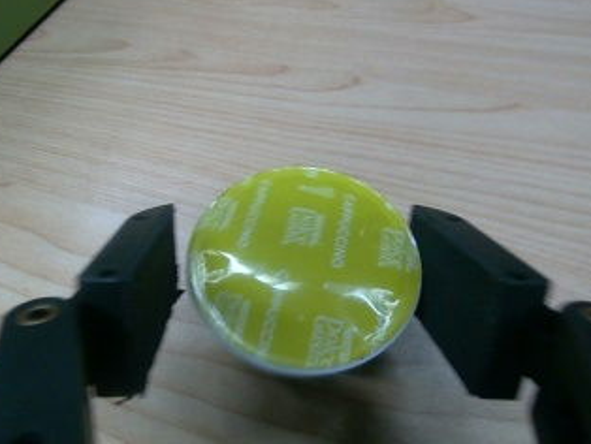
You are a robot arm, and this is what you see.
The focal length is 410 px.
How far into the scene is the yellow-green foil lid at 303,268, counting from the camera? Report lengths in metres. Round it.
Depth: 0.08 metres.
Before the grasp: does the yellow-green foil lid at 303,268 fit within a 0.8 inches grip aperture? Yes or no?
no
